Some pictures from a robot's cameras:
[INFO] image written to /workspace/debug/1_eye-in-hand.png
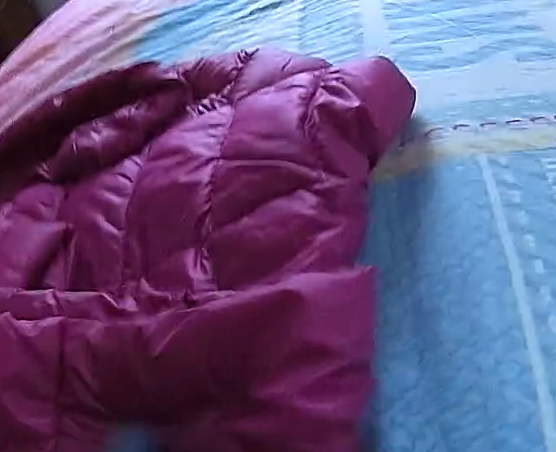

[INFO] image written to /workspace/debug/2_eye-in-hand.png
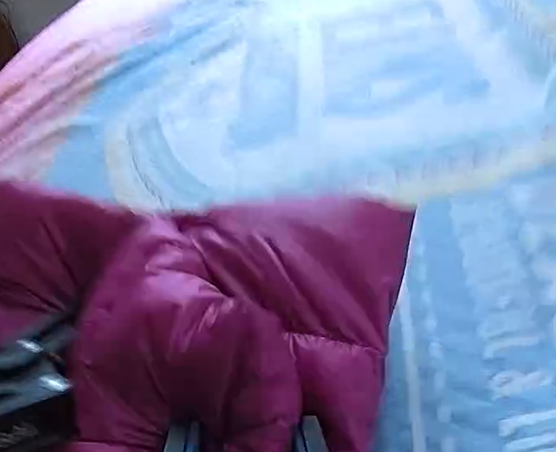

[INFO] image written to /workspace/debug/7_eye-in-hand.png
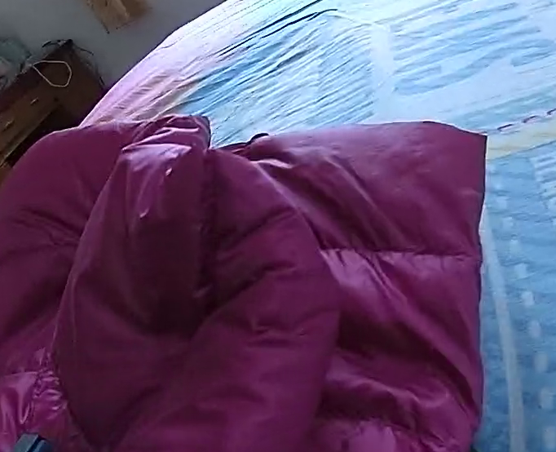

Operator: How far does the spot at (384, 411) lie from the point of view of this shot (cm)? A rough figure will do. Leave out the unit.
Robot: 9
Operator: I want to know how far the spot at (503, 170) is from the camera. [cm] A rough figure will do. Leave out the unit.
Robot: 19
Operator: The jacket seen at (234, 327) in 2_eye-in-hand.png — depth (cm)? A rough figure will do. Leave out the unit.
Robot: 11
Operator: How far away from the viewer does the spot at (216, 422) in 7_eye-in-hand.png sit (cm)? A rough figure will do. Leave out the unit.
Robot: 8
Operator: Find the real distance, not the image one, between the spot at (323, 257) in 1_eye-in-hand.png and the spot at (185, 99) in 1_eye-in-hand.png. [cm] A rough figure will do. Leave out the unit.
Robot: 15
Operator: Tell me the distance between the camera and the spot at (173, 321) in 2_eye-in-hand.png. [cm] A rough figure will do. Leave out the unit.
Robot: 11
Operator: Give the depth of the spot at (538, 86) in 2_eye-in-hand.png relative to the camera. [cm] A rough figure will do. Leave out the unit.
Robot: 26
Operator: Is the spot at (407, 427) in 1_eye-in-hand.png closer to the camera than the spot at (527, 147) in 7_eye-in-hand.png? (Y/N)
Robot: Y
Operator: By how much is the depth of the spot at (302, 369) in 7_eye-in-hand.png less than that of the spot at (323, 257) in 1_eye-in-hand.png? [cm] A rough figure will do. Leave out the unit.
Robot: 6
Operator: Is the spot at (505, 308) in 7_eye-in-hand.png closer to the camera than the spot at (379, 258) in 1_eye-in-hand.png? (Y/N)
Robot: Y
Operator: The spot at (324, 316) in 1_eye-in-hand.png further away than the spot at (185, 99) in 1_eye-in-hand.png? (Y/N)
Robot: N
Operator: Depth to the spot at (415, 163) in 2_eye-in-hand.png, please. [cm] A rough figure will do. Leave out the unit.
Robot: 24
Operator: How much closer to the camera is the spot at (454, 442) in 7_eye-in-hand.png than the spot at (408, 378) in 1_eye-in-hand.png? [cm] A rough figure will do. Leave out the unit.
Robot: 6
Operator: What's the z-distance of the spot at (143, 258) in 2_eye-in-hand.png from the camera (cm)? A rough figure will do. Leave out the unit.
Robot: 13
